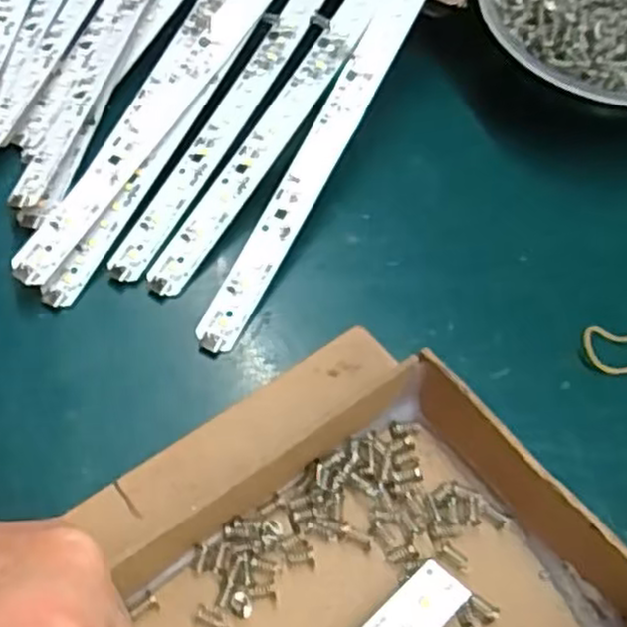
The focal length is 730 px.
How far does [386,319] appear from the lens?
31.5 centimetres

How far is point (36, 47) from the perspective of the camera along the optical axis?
0.373 meters

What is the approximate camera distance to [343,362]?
298 mm

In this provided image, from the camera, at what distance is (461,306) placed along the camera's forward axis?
32.2 cm

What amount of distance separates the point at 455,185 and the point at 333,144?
64mm

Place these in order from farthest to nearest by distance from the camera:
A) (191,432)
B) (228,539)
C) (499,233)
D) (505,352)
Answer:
(499,233)
(505,352)
(191,432)
(228,539)

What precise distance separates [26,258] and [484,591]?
220 mm

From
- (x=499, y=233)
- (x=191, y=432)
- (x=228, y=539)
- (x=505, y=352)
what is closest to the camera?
(x=228, y=539)

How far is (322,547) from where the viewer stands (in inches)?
10.01

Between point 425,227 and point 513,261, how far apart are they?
4.1cm

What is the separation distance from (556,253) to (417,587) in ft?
0.565

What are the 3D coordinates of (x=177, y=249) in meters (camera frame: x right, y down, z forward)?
(-0.060, -0.028, 0.319)

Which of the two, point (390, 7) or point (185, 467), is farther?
point (390, 7)

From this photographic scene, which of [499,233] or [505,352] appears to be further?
[499,233]

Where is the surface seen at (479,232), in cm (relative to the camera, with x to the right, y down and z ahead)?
(7.3, -3.5, 34.6)

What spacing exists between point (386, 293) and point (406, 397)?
0.192 feet

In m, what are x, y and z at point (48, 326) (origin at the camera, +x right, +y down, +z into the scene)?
(-0.113, 0.006, 0.300)

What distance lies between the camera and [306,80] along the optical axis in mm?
351

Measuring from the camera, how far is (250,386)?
11.47 inches

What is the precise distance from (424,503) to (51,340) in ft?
0.536

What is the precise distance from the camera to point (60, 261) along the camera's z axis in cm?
30.6

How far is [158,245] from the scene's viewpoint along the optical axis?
0.320 meters

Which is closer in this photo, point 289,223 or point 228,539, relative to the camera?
point 228,539
